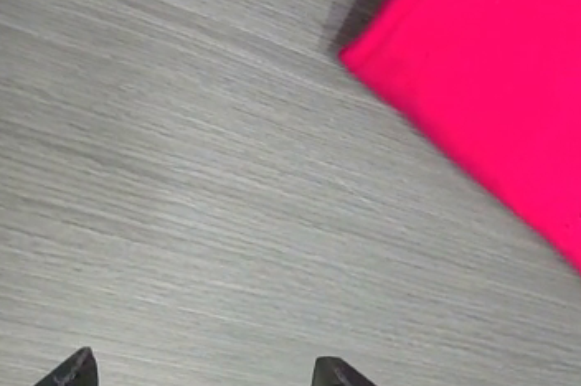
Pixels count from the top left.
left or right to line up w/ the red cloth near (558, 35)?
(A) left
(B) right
(B)
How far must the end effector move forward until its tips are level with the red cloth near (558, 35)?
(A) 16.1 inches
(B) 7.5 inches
(B)
